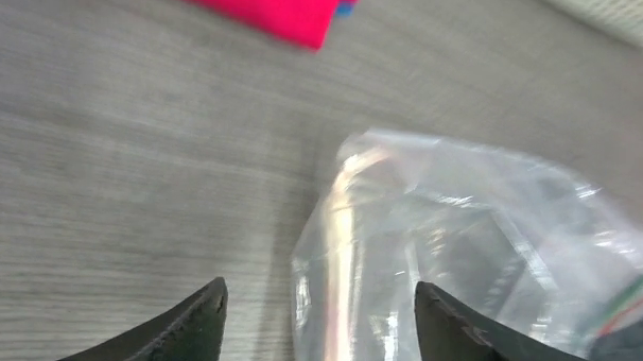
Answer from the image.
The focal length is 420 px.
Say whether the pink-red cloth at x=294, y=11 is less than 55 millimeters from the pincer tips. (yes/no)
No
